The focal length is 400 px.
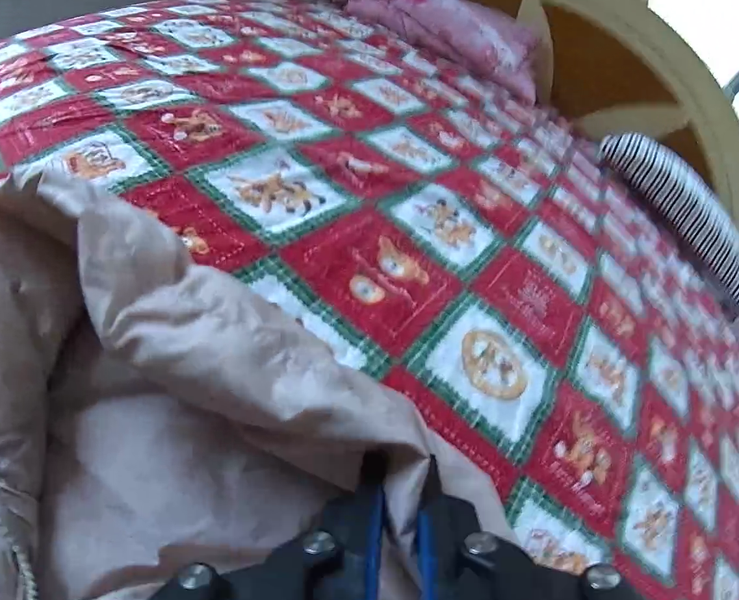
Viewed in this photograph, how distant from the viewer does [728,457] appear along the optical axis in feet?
1.061

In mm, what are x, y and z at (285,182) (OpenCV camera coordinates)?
(-59, -83, 267)

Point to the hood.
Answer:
(250,365)

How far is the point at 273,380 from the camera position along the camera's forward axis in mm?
99

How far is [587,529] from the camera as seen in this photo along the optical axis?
182 millimetres

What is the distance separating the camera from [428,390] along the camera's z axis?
20.3cm

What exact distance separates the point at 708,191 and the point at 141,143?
116.9 centimetres

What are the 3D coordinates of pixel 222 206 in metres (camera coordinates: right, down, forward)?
(-0.089, -0.059, 0.228)

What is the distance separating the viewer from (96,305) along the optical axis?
0.093 m

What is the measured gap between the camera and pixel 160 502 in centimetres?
10.7

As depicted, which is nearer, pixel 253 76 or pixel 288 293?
pixel 288 293

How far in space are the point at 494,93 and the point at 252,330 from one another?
0.847 m

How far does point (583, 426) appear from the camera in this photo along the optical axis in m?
0.235

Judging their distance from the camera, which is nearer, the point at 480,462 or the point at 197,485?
the point at 197,485

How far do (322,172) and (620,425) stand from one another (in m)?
0.299

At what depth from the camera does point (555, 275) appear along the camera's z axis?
13.35 inches

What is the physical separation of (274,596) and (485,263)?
28.3 cm

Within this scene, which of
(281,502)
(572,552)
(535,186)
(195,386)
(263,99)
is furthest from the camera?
(535,186)
